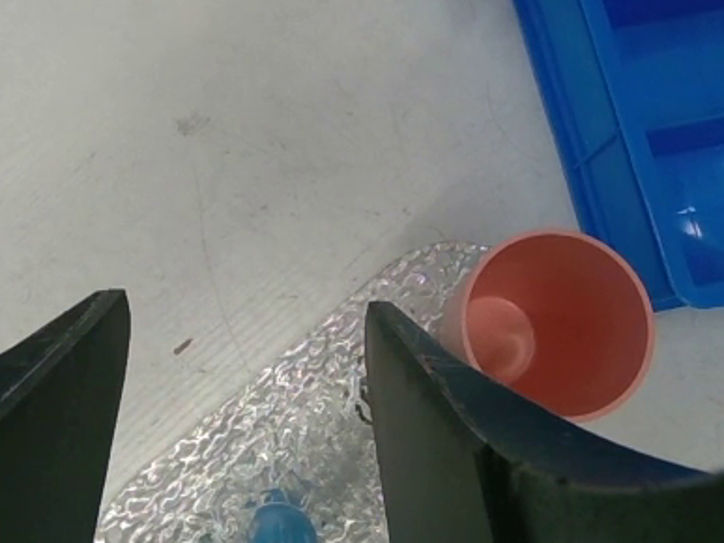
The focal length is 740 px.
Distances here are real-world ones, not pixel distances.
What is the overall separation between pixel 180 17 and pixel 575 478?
42.8cm

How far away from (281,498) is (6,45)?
31.2 cm

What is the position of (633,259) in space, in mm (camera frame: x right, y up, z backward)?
(133, 7, -383)

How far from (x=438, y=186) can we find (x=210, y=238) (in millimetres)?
135

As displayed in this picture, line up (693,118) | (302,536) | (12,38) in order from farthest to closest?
(693,118), (12,38), (302,536)

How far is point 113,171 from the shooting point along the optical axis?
0.413 metres

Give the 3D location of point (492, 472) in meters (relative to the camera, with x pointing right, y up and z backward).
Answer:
(0.012, -0.018, -0.070)

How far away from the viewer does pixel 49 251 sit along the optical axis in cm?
40.1

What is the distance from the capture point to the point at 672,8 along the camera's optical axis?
441 millimetres

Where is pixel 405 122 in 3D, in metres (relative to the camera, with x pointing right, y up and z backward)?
(0.025, 0.088, -0.436)

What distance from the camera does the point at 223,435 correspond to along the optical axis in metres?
0.393

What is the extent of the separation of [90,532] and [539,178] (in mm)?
362

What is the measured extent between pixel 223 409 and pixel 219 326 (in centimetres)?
4.5

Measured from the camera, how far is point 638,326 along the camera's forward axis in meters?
0.320

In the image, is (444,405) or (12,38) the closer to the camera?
(444,405)

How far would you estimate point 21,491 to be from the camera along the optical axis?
0.288 ft

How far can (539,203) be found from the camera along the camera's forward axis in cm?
43.6

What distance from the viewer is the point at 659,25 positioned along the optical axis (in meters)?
0.457

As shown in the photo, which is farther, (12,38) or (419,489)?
(12,38)

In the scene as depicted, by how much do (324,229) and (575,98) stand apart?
0.153 m

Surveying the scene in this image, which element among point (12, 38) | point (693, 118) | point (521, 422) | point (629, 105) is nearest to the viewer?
point (521, 422)

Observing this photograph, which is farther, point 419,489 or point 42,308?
point 42,308

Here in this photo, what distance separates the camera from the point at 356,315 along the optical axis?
0.410 meters
